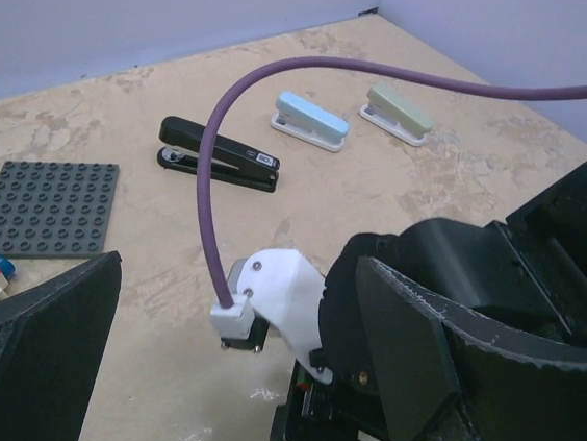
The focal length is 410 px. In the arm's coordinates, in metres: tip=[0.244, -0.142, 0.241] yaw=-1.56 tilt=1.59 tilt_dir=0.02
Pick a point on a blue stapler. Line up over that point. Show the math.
Blue stapler: pixel (299, 118)
Going straight down, the gripper lands at: (221, 431)
Error right in the picture ≈ 0.080 m
Error up in the picture ≈ 0.369 m
Picture right, in the arm's axes = (cos(yaw), sin(yaw)) = (cos(-1.56), sin(-1.56)) = (0.011, -1.000)
Picture up, in the arm's axes = (-sin(yaw), cos(yaw)) = (1.000, 0.011)
Move = error right × picture right + error up × picture up = 0.080 × (0.011, -1.000) + 0.369 × (1.000, 0.011) = (0.370, -0.076) m
New position = tip + move = (0.244, -0.142) + (0.370, -0.076) = (0.614, -0.218) m
Length of the move = √(0.370² + (-0.076)²) = 0.378 m
Already lined up (within 0.02 m)? 0.378 ≥ 0.02, so no
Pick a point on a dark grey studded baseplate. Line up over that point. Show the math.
Dark grey studded baseplate: pixel (47, 211)
Going straight down, the gripper lands at: (221, 431)
Error right in the picture ≈ -0.197 m
Error up in the picture ≈ 0.200 m
Picture right, in the arm's axes = (cos(yaw), sin(yaw)) = (cos(-1.56), sin(-1.56)) = (0.011, -1.000)
Picture up, in the arm's axes = (-sin(yaw), cos(yaw)) = (1.000, 0.011)
Move = error right × picture right + error up × picture up = -0.197 × (0.011, -1.000) + 0.200 × (1.000, 0.011) = (0.198, 0.199) m
New position = tip + move = (0.244, -0.142) + (0.198, 0.199) = (0.442, 0.057) m
Length of the move = √(0.198² + 0.199²) = 0.281 m
Already lined up (within 0.02 m)? 0.281 ≥ 0.02, so no
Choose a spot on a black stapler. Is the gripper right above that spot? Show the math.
Black stapler: pixel (238, 164)
Going straight down, the gripper lands at: (221, 431)
Error right in the picture ≈ 0.002 m
Error up in the picture ≈ 0.273 m
Picture right, in the arm's axes = (cos(yaw), sin(yaw)) = (cos(-1.56), sin(-1.56)) = (0.011, -1.000)
Picture up, in the arm's axes = (-sin(yaw), cos(yaw)) = (1.000, 0.011)
Move = error right × picture right + error up × picture up = 0.002 × (0.011, -1.000) + 0.273 × (1.000, 0.011) = (0.273, 0.001) m
New position = tip + move = (0.244, -0.142) + (0.273, 0.001) = (0.517, -0.141) m
Length of the move = √(0.273² + 0.001²) = 0.273 m
Lined up (within 0.02 m)? 0.273 ≥ 0.02, so no
